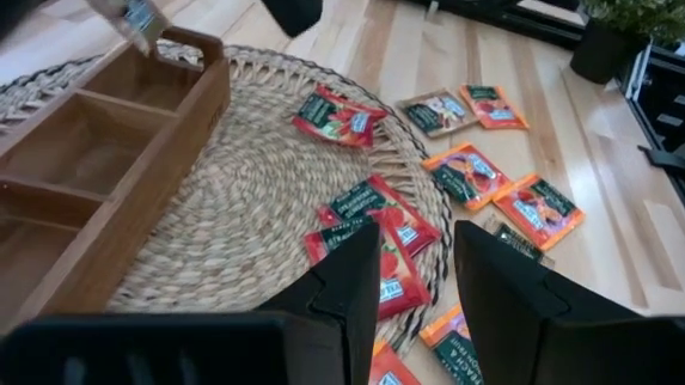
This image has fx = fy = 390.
(1) How far left or right of the fingertips is the green label seen at (450, 177)? [centimetres]
Solution: right 4.9
(2) How far left or right of the fingertips is the red tea sachet seen at (336, 120)? [centimetres]
Solution: left 5.7
(3) How far left or right of the fingertips is the brown wooden tray seen at (99, 156)? [centimetres]
Solution: left 21.0
(4) How much more forward travel do the fingers need to be level with the red tea sachet seen at (336, 120)? [centimetres] Leave out the unit.
Solution: 26.2
(5) How far ahead of the fingertips, along the approach axis, is the green label seen at (450, 177)? [centimetres] Leave out the unit.
Solution: 23.8
(6) Project the fingertip-to-brown wooden tray seen at (99, 156) vector onto the approach axis: how long is it? [centimetres] Leave out the unit.
Solution: 15.8
